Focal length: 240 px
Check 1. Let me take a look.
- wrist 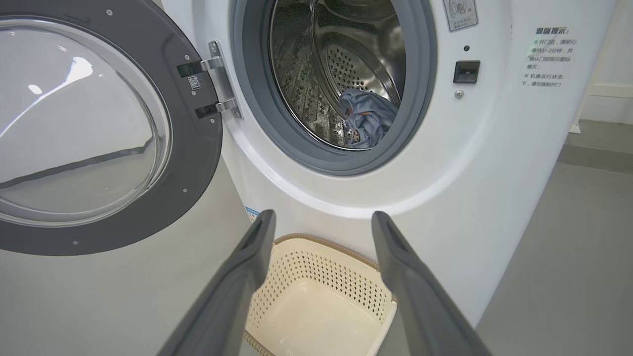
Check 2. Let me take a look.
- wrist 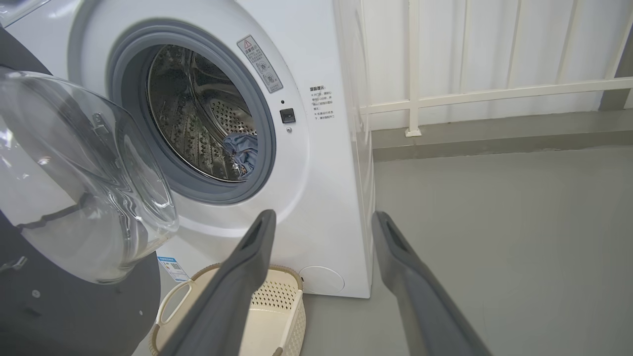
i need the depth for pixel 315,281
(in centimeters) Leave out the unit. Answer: 52.2
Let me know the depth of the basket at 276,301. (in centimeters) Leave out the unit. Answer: 54.2
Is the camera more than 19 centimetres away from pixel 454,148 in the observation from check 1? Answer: Yes.
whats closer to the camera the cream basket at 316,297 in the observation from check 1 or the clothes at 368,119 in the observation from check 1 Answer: clothes
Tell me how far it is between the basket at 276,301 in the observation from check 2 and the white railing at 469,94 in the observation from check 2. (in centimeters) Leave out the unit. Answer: 103.3
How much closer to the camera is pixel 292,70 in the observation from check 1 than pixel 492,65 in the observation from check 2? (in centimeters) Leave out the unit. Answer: 34.3
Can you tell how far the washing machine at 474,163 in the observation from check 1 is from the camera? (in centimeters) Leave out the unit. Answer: 25.8
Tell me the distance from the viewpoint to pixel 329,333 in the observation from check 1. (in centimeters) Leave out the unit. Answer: 46.1
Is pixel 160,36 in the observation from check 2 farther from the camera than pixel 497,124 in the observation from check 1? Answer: Yes.
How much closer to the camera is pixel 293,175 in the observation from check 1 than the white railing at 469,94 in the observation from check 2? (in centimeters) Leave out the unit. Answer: 48.5
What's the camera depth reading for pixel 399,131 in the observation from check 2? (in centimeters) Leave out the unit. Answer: 113.7
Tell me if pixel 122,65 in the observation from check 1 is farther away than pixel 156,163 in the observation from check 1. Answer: No.
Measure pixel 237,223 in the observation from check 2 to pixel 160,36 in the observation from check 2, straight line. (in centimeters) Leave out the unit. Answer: 35.9
